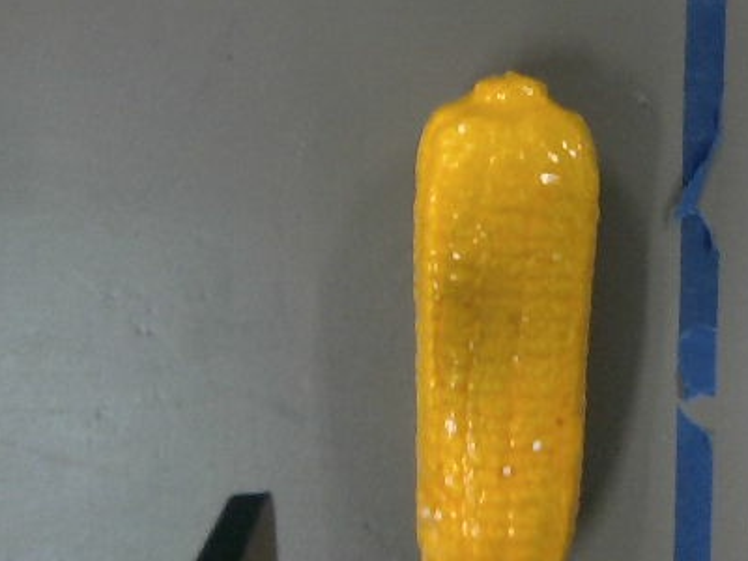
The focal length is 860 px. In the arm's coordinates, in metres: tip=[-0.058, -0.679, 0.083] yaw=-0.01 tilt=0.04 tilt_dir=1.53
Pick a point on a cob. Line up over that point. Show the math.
Cob: at (505, 389)
Where the gripper would land: (503, 469)
Error right in the image ≈ 0.001 m
Error up in the image ≈ 0.018 m
Image right, in the arm's axes = (cos(yaw), sin(yaw)) = (cos(-0.01), sin(-0.01)) = (1.000, -0.010)
Image up, in the arm's axes = (-sin(yaw), cos(yaw)) = (0.010, 1.000)
Move = error right × image right + error up × image up = 0.001 × (1.000, -0.010) + 0.018 × (0.010, 1.000) = (0.001, 0.018) m
Target = tip + move = (-0.058, -0.679) + (0.001, 0.018) = (-0.057, -0.661) m
Distance to move = √(0.001² + 0.018²) = 0.018 m
Already lined up (within 0.02 m)? 0.018 < 0.02, so yes
